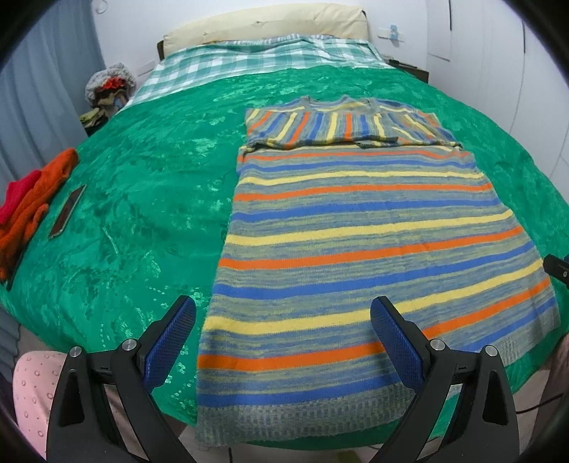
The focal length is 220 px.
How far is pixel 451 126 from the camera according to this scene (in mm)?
316

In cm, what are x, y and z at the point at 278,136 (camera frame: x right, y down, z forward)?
(-0.3, -14.8, 30.2)

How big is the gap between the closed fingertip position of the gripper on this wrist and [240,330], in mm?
38

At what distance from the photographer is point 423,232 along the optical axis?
6.71 inches

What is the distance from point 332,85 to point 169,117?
47.6 cm

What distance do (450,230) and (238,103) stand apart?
0.51 m

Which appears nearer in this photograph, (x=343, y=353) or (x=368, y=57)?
(x=343, y=353)

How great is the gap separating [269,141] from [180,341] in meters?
0.27

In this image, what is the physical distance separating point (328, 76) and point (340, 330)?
31.89 inches

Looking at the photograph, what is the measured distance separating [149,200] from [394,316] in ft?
0.95

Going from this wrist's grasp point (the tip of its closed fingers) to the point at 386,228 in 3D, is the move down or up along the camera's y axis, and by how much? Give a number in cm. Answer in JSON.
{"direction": "up", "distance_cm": 4.2}

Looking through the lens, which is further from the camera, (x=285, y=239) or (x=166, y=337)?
(x=285, y=239)

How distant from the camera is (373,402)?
0.319 feet

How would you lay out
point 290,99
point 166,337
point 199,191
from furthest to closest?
point 290,99, point 199,191, point 166,337

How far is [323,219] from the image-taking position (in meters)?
0.19

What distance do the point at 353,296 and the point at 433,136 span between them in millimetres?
335

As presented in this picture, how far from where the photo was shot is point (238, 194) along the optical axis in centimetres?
22.4

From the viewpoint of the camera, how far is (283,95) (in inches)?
18.34

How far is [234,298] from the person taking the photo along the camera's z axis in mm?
150

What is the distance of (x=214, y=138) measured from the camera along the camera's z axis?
340 millimetres

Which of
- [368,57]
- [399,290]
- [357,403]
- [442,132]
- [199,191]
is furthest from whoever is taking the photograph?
[368,57]

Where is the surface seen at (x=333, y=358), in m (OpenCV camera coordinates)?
(0.033, 0.076, 0.120)

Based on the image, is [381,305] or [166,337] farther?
[381,305]

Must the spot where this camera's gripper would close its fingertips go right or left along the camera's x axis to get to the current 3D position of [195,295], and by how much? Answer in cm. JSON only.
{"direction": "left", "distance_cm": 6.7}

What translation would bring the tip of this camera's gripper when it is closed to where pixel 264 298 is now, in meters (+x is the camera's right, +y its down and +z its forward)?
(-0.011, 0.009, 0.020)

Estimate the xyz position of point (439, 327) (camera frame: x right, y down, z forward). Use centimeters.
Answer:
(11.3, 6.5, 11.8)

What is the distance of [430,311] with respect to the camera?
0.13m
